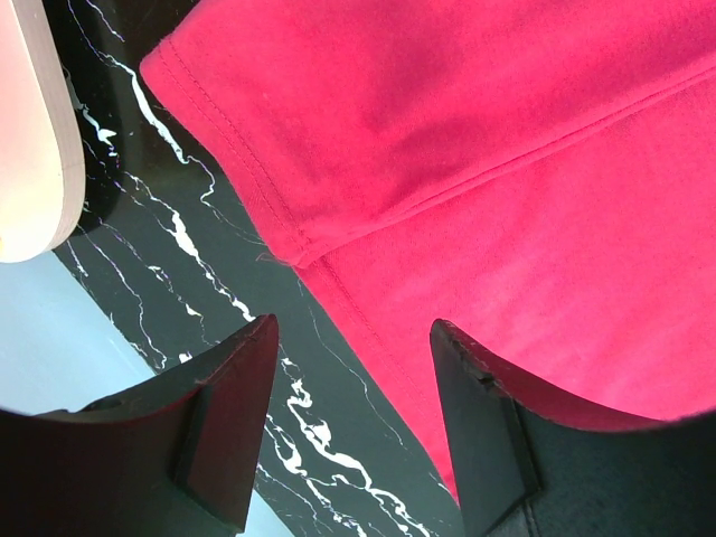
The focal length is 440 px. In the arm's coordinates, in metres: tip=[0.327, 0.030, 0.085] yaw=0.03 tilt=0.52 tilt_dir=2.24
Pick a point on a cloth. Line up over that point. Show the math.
Cloth: at (493, 167)
Going straight down, the gripper lands at: (404, 249)
Gap right in the picture ≈ 0.036 m
Gap up in the picture ≈ 0.044 m
Picture right, in the arm's axes = (cos(yaw), sin(yaw)) = (cos(0.03), sin(0.03)) = (1.000, 0.030)
Picture up, in the arm's axes = (-sin(yaw), cos(yaw)) = (-0.030, 1.000)
Move = gap right × picture right + gap up × picture up = 0.036 × (1.000, 0.030) + 0.044 × (-0.030, 1.000) = (0.035, 0.045) m
New position = tip + move = (0.327, 0.030) + (0.035, 0.045) = (0.362, 0.075) m
Distance to move = √(0.035² + 0.045²) = 0.057 m
Lined up before the move (within 0.02 m)? 0.057 ≥ 0.02, so no
